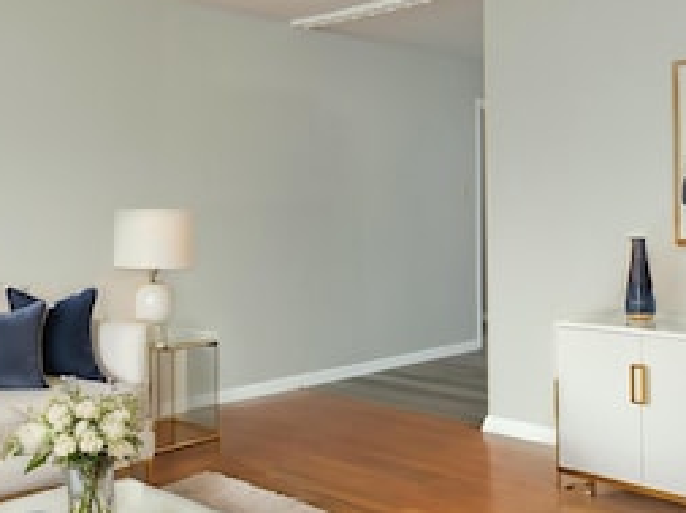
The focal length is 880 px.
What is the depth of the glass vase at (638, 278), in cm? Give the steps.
Endpoints: (640, 236), (640, 321)
Real size ~ 37.9 cm
Apparent size = 321 - 236 = 85 px
Depth = focal length * real size / apparent size = 880 * 37.9 / 85 = 392.4 cm
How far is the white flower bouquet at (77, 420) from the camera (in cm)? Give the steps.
Endpoints: (5, 441), (149, 435)
Real size ~ 39.5 cm
Apparent size = sqrt((149 - 5)**2 + (441 - 435)**2) = 144 px
Depth = focal length * real size / apparent size = 880 * 39.5 / 144 = 241.4 cm
